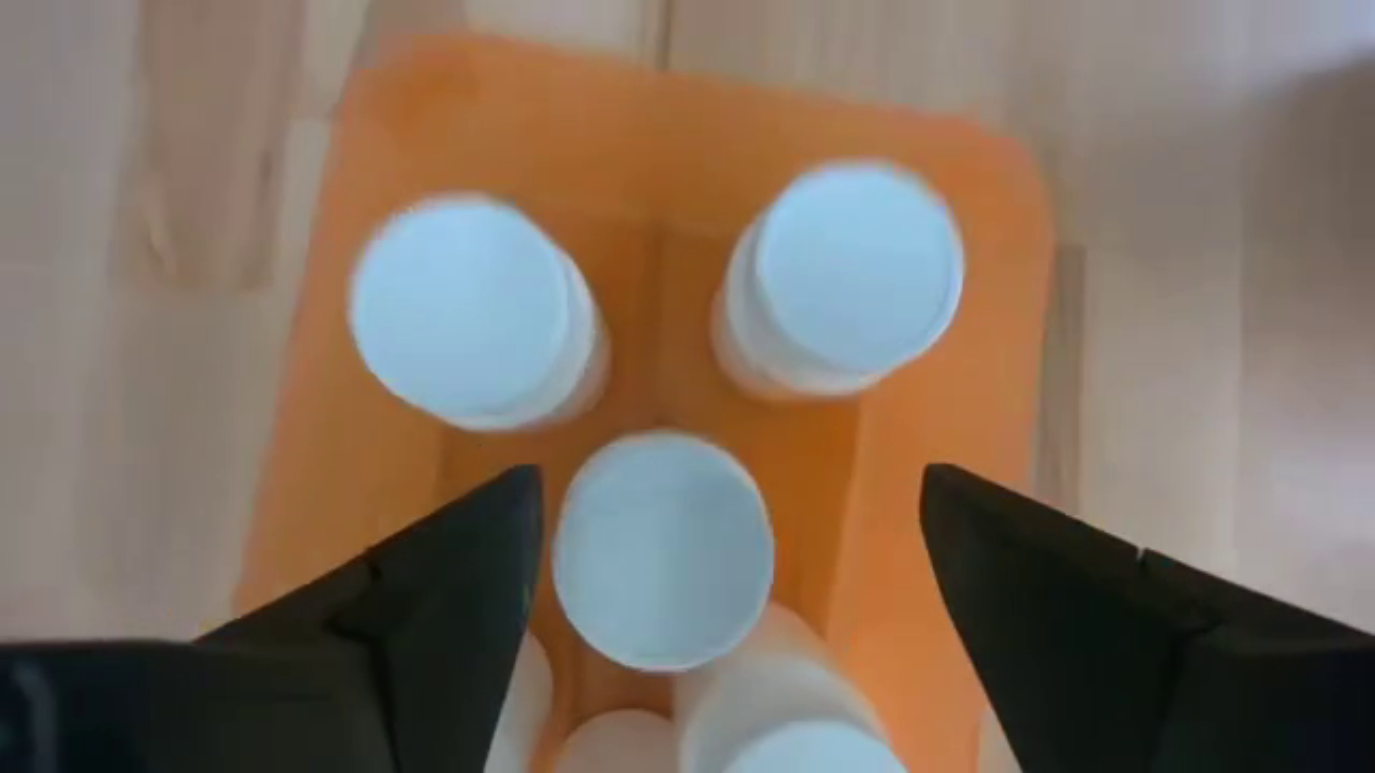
For this image, determine the depth of the white cap near (667, 535). Roughly 11.0 centimeters from the viewpoint.
Please check if the white cap near (667, 535)'s width goes beyond 6 centimeters. no
